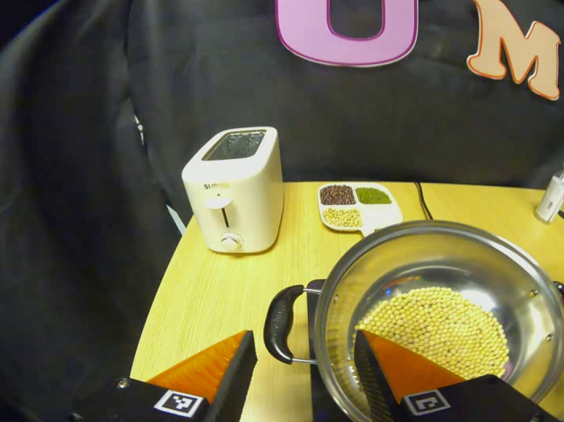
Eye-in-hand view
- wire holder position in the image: wire holder not found
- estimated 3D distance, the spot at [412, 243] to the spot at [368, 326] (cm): 10.8
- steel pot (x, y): [431, 255]
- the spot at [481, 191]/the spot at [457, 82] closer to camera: spot at [457, 82]
